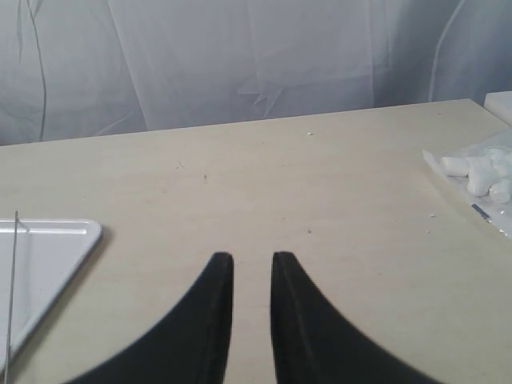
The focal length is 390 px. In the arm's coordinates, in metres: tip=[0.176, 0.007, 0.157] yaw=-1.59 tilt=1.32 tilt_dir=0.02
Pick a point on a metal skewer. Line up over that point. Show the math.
Metal skewer: at (13, 264)
Going straight down, the gripper lands: below the image
Offset right in the image ≈ -0.278 m
Offset up in the image ≈ 0.213 m
Image right, in the arm's axes = (cos(yaw), sin(yaw)) = (cos(-1.59), sin(-1.59)) = (-0.019, -1.000)
Image up, in the arm's axes = (-sin(yaw), cos(yaw)) = (1.000, -0.019)
Move = offset right × image right + offset up × image up = -0.278 × (-0.019, -1.000) + 0.213 × (1.000, -0.019) = (0.218, 0.274) m
Goal = tip + move = (0.176, 0.007) + (0.218, 0.274) = (0.394, 0.281) m
Distance to move = √(0.218² + 0.274²) = 0.350 m
Lined up before the move (within 0.02 m)? 0.350 ≥ 0.02, so no
